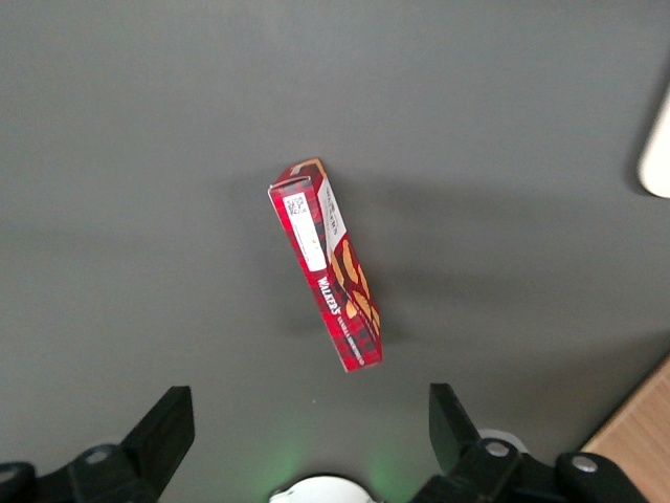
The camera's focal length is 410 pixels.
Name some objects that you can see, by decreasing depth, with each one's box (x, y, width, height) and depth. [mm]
light wooden board: [583, 357, 87, 146], 519 mm
red Walkers cookie box: [268, 158, 114, 214], 370 mm

